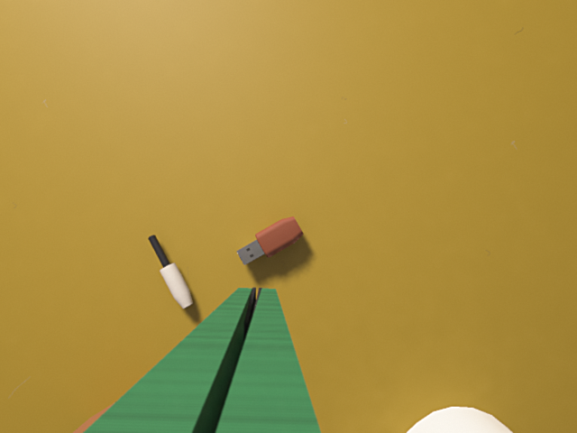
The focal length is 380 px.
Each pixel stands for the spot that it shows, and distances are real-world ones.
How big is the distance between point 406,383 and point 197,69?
0.196m

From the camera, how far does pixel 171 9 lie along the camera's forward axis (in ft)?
0.671

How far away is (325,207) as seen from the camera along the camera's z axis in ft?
0.642

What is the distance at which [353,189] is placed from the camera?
19.6cm

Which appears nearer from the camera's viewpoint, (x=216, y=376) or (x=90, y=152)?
(x=216, y=376)

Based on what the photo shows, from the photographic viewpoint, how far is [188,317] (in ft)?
0.640

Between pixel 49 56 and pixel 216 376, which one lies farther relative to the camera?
pixel 49 56

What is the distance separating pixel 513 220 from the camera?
0.192 meters

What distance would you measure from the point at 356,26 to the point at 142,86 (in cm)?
11.9

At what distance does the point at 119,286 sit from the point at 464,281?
17.8 centimetres

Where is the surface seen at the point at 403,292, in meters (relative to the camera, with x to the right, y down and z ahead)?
(0.059, 0.039, 0.192)

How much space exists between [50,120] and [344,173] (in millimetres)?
161

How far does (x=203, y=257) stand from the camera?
7.73 inches

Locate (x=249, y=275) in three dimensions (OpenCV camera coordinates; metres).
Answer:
(-0.020, 0.031, 0.195)

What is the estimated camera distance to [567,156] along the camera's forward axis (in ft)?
0.633

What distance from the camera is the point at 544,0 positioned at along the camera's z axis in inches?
7.79

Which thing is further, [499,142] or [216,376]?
[499,142]

